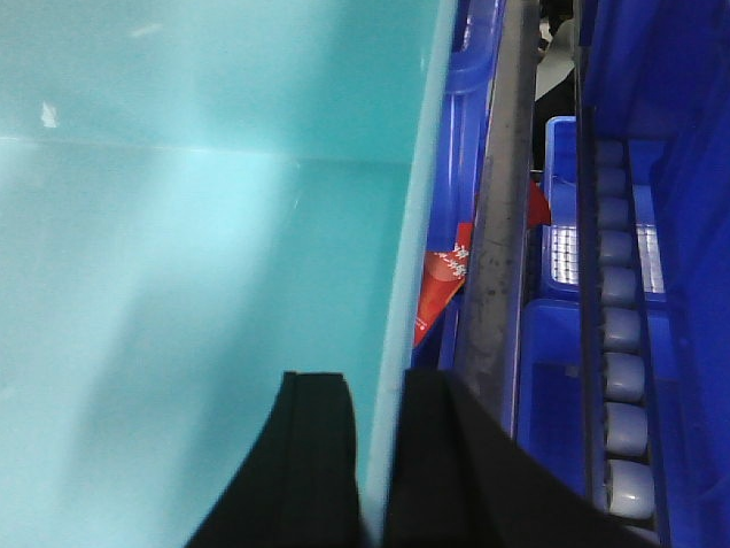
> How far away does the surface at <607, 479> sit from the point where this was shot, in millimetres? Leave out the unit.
334
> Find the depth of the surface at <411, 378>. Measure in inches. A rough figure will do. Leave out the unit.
4
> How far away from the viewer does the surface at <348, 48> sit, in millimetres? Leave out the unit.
225
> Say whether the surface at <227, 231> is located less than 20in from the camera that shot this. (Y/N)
Y
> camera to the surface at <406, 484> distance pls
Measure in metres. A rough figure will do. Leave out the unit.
0.08
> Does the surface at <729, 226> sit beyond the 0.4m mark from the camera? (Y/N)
N
